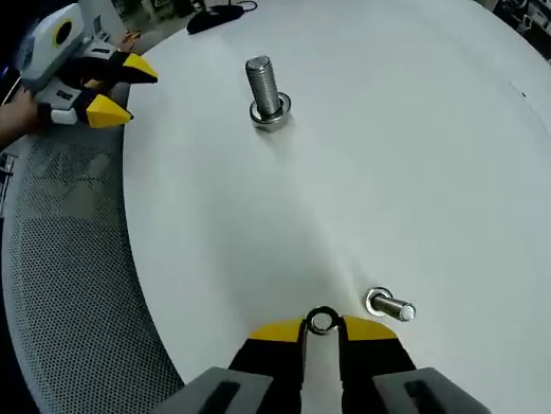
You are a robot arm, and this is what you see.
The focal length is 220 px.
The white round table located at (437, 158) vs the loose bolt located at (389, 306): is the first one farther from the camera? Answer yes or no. yes
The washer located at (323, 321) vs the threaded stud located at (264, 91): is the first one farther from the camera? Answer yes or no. no
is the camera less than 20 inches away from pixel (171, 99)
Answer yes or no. yes
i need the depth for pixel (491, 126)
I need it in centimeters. 15.6 centimeters
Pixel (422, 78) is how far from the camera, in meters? 0.190 meters
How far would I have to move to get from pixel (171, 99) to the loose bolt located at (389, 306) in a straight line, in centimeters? 31.9 centimeters
